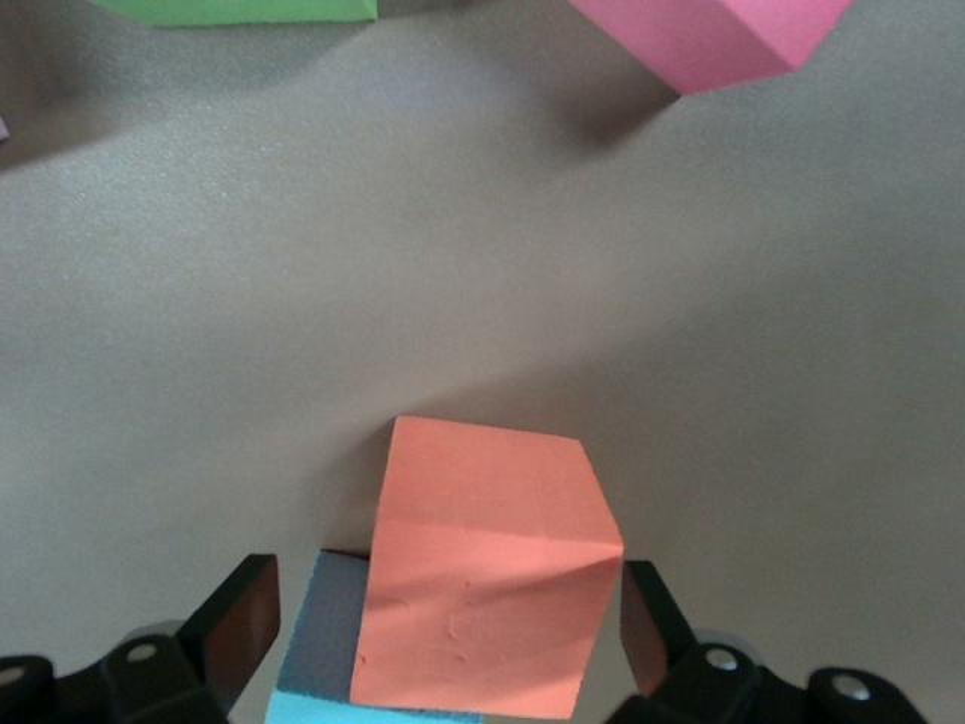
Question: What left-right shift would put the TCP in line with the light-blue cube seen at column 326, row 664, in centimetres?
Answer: 4 centimetres left, approximately.

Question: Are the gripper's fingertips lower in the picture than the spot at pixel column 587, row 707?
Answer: No.

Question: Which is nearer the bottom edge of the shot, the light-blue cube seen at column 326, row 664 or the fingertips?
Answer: The light-blue cube seen at column 326, row 664 is nearer the bottom of the shot than the fingertips.

